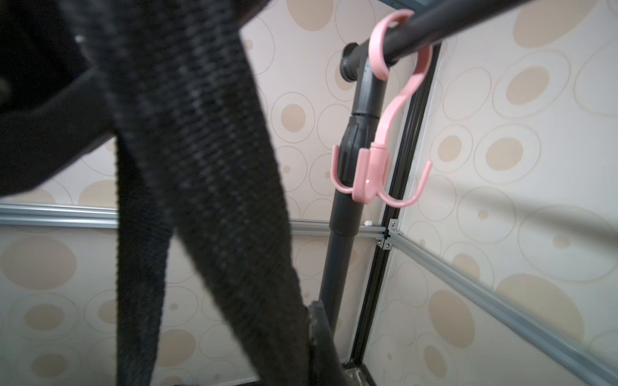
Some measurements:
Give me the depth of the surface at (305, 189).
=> 54.4 cm
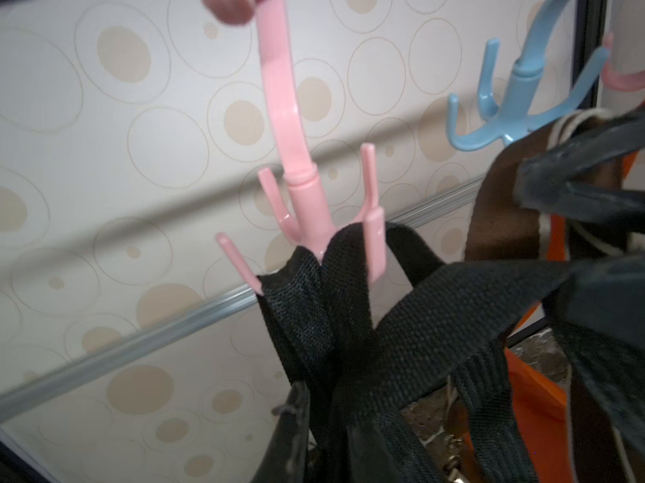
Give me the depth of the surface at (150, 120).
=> 36.7 cm
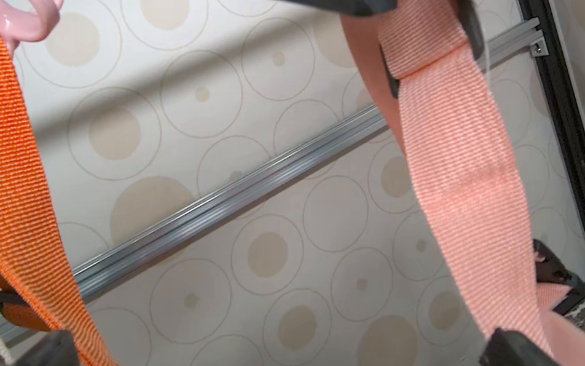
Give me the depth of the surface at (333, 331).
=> 63.9 cm
